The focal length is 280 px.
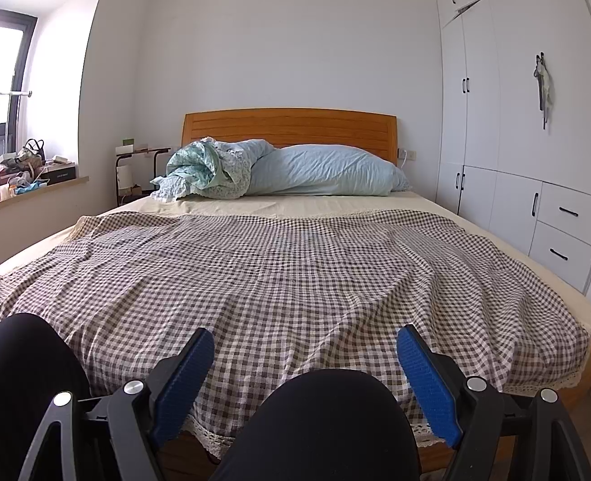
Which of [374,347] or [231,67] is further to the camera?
[231,67]

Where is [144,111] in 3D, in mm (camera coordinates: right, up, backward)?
(-1387, 1191, -2079)

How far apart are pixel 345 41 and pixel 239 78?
0.940m

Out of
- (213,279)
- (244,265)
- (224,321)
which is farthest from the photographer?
(244,265)

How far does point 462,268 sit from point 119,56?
8.964 ft

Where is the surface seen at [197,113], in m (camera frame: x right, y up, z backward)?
(-0.829, 1.067, -2.065)

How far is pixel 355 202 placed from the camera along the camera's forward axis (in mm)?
1367

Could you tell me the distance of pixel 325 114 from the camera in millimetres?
2039

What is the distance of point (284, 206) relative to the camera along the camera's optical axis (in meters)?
1.245

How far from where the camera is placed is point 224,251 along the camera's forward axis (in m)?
0.680

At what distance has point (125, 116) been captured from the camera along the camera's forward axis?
195.0 cm

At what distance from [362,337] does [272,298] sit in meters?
0.159

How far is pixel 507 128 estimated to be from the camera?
1187 millimetres

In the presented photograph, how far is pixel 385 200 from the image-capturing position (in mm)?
1408

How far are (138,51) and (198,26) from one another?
2.029ft

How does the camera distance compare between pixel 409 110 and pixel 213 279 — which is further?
pixel 409 110

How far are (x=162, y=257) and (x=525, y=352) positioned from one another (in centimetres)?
72.8

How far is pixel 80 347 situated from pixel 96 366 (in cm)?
5.3

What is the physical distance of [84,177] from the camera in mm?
1557

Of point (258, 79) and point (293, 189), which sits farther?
point (258, 79)

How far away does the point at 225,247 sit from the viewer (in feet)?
2.358

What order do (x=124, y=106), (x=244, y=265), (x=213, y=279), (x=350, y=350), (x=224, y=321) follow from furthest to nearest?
(x=124, y=106) > (x=244, y=265) > (x=213, y=279) > (x=224, y=321) > (x=350, y=350)

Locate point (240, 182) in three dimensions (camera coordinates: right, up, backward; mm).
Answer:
(-280, 298, -1387)
